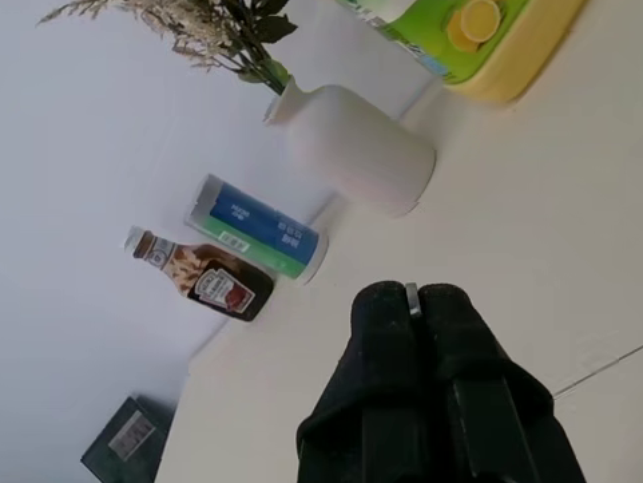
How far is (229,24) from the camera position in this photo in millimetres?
423

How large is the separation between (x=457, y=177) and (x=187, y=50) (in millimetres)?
252

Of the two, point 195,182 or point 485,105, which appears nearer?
point 485,105

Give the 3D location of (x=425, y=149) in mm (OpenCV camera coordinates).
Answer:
(95, -83, 475)

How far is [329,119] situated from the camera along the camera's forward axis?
0.45 metres

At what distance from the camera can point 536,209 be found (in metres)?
0.32

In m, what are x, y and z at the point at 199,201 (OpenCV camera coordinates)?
(-0.133, -0.043, 0.588)

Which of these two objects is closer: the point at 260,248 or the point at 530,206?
the point at 530,206

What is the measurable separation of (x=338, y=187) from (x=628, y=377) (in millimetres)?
321

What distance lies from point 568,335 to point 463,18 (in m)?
0.23

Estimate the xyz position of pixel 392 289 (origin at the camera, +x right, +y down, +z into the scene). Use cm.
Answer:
(1.3, 0.9, 9.3)

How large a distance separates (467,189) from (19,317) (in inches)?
32.91

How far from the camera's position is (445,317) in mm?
81

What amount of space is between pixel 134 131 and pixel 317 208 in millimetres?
249

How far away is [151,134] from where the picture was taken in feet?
2.20

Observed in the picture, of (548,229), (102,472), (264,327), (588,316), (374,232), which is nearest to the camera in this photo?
(588,316)

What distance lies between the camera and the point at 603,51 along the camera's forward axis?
0.34 m

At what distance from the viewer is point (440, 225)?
1.368 feet

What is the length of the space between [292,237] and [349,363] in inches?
21.10

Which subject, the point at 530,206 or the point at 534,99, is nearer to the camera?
the point at 530,206

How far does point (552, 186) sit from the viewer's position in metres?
0.32

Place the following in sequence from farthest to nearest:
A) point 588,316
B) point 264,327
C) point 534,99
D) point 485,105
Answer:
point 264,327
point 485,105
point 534,99
point 588,316

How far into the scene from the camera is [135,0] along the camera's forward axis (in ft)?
1.26
